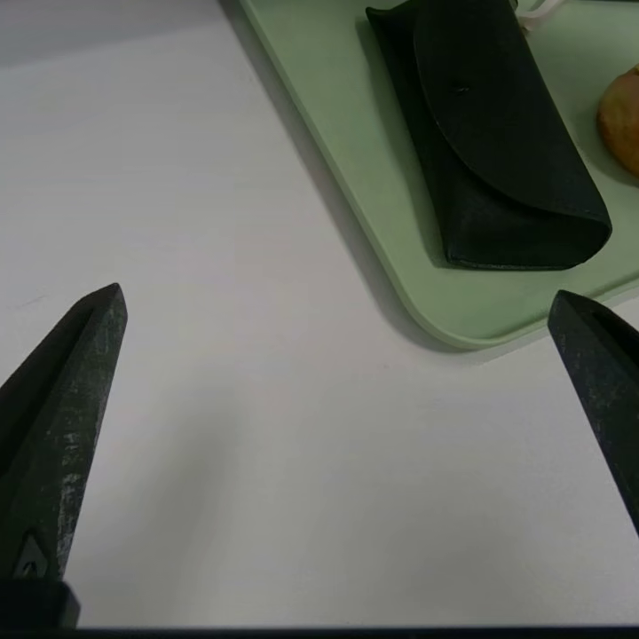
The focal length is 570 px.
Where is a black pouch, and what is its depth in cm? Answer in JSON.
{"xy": [518, 205], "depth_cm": 24.9}
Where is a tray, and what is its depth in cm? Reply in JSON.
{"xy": [479, 307], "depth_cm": 26.3}
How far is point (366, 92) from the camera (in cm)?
30.3
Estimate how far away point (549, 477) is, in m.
0.239
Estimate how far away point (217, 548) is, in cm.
20.9
